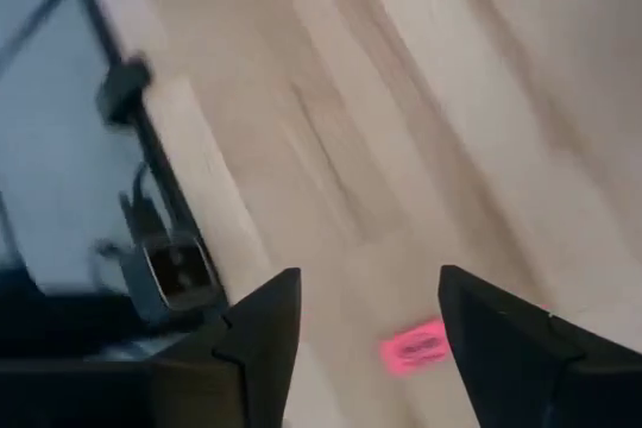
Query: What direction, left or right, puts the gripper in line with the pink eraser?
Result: right
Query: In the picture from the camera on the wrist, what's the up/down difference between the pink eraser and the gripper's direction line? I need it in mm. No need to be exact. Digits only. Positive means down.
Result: 90
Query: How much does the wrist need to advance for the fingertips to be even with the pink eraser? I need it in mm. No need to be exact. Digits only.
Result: 81
